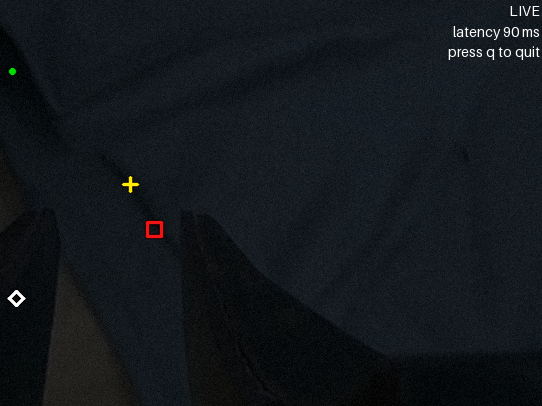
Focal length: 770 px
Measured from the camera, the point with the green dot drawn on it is 24.9 cm away.
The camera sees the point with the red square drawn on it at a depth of 28.6 cm.
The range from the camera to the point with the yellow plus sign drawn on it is 27.8 cm.
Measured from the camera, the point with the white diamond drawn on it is 9.7 cm away.
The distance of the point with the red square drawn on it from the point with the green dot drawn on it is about 7.8 cm.
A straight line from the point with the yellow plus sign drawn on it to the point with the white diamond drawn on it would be 18.2 cm long.
